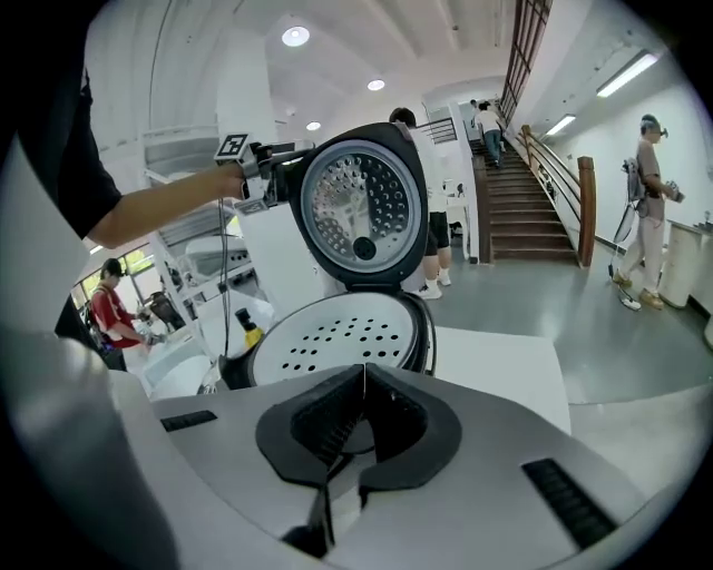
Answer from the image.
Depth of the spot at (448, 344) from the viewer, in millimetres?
about 386mm

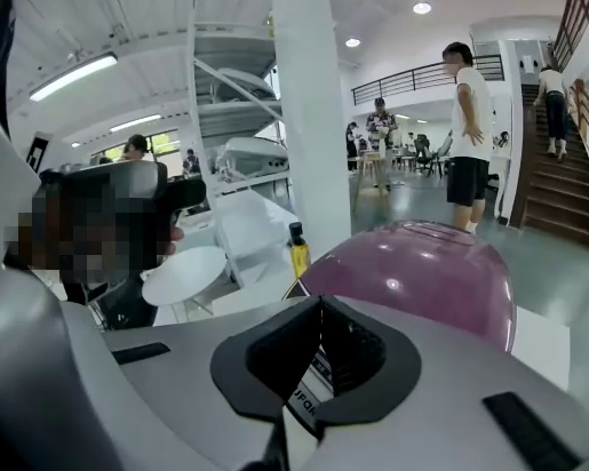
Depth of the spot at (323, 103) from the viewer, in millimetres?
about 668mm

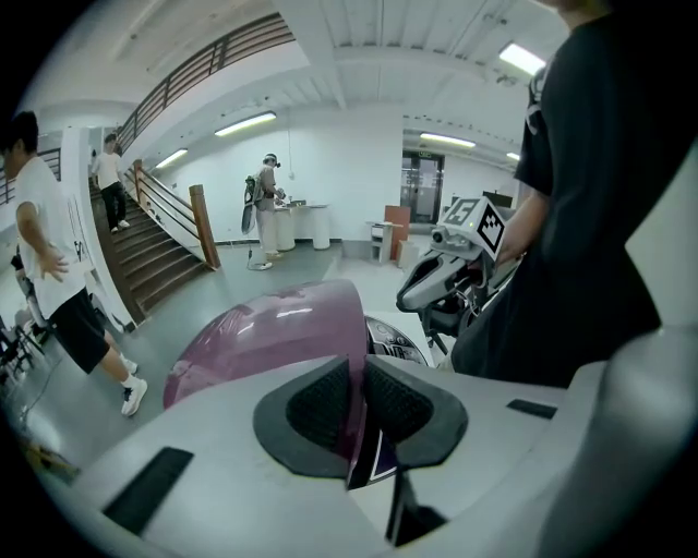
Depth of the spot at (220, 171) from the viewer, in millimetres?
about 2530mm

